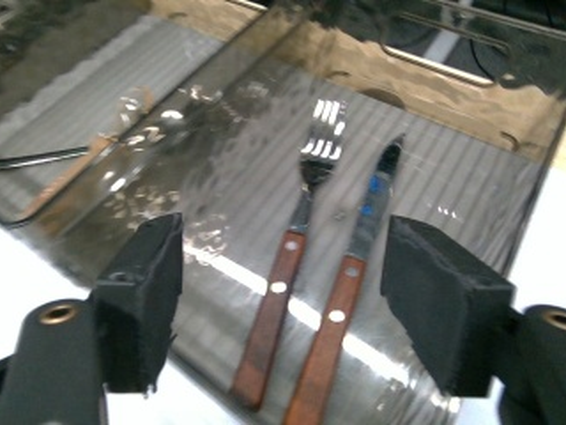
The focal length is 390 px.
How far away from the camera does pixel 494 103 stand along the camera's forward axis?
276 millimetres

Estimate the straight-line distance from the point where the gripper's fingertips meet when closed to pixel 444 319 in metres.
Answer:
0.050

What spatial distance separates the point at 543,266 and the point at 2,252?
0.327m

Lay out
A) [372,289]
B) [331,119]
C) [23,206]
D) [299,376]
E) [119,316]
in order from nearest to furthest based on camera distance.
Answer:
[119,316]
[299,376]
[372,289]
[23,206]
[331,119]

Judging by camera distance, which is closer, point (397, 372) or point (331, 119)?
point (397, 372)

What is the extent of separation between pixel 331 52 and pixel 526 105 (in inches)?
5.51

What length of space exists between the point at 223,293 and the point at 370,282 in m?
0.084

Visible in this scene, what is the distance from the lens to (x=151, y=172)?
0.663 ft

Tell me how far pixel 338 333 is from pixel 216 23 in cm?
29.2

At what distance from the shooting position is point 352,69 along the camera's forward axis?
31.2 cm

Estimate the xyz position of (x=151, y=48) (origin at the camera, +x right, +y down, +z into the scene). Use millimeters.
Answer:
(-121, -150, 341)

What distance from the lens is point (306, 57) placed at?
298mm

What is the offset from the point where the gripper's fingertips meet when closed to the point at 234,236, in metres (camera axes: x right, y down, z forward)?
(-0.028, 0.008, 0.125)

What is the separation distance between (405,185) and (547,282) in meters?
0.094

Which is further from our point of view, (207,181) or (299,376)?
(207,181)

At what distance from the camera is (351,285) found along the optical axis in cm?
22.0

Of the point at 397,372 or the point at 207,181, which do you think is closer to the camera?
the point at 397,372

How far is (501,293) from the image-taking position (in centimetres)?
7.2

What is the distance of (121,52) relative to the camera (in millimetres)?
339

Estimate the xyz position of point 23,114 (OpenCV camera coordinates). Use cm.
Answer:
(-21.0, -8.0, 29.2)

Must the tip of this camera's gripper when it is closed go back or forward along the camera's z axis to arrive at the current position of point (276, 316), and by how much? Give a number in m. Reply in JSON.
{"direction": "forward", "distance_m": 0.097}

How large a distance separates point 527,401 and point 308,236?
0.583 ft

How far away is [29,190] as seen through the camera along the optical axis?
25.4 cm

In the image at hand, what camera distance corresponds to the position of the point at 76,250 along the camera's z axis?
0.180 meters

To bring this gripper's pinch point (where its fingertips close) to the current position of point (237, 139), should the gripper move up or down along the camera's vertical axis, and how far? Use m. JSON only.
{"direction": "up", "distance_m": 0.054}

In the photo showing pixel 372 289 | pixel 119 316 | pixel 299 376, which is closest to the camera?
pixel 119 316

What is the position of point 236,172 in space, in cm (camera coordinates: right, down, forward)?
(-3.2, -2.7, 26.1)
